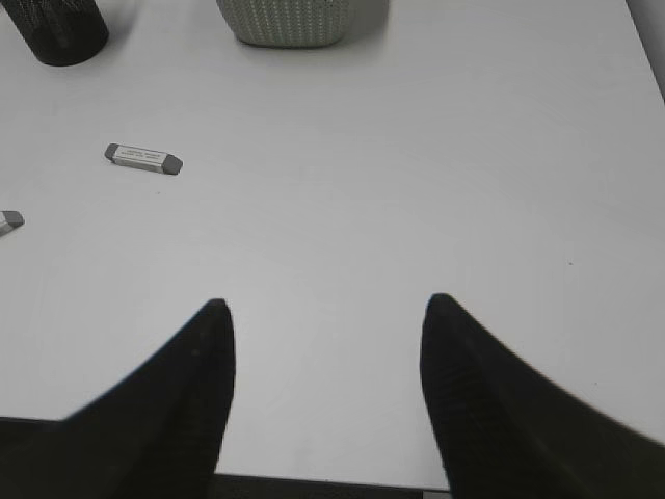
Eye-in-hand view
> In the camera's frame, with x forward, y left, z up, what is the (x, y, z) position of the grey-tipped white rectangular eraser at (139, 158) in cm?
(44.3, 16.8, 6.2)
